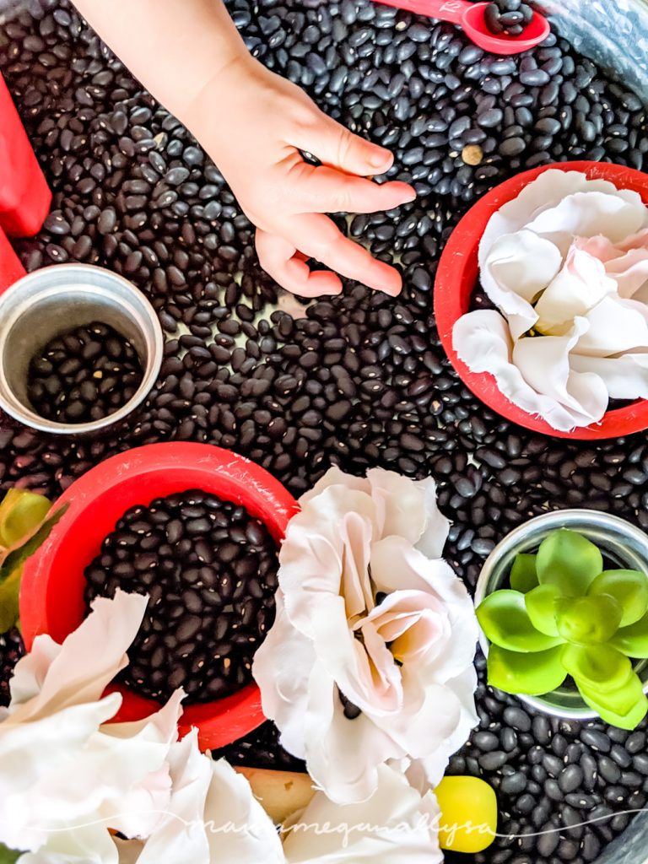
Q: How far off is the red plastic pot near column 100, row 517 from whoever took this picture?
A: 501 millimeters from the camera.
Q: Depth estimate for the white fabric rose near column 369, row 634, please.
A: Roughly 445 millimeters.
Q: Is point column 383, row 507 set back farther from the camera than point column 540, row 104? Yes or no?
A: no
Q: Determine the distance from point column 383, row 507 to the white fabric rose near column 369, row 634.
A: Just about 49 millimeters.
Q: For this image, determine the depth of point column 515, row 204.
A: It's about 508 millimeters away.
Q: How far does the camera sit from point column 261, row 111?
A: The depth is 486 millimeters.
Q: Let me check the distance from point column 261, row 111 to point column 515, row 204.
A: roughly 108 millimeters
